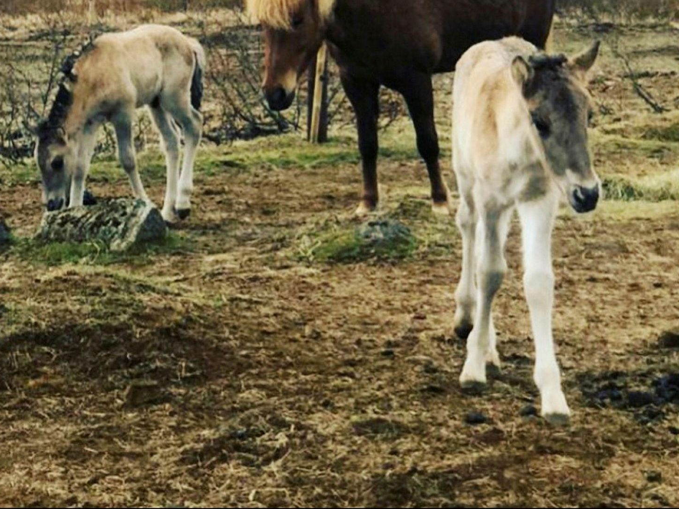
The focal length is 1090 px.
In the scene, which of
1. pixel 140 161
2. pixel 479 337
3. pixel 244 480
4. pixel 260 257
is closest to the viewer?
pixel 244 480

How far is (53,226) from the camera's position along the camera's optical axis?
24.4 ft

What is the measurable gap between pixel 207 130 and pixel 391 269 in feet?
23.2

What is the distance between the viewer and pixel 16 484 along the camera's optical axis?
386 cm

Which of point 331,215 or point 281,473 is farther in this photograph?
point 331,215

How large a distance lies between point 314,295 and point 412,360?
1.27 meters

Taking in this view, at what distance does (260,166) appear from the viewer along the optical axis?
35.1 feet

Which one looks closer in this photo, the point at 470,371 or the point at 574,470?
the point at 574,470

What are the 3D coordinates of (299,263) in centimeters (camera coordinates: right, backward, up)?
(-25, -698, -6)

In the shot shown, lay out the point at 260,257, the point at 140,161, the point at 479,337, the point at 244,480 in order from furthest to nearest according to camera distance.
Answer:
the point at 140,161 > the point at 260,257 > the point at 479,337 > the point at 244,480

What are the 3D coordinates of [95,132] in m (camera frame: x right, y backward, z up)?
(-1.75, -7.84, 0.88)

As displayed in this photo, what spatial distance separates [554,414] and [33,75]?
45.5 ft

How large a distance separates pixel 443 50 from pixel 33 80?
24.8 feet

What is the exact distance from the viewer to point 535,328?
412 centimetres

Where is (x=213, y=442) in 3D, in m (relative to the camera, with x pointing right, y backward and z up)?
(-0.48, -4.16, -0.72)

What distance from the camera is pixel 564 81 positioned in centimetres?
399

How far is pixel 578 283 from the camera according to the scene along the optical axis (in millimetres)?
6458

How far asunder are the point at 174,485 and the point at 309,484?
1.55 ft

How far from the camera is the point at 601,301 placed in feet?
20.0

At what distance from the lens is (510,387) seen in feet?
15.6

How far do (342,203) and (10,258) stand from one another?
2874 mm

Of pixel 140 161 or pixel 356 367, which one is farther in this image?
pixel 140 161

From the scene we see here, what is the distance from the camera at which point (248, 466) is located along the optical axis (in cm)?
393
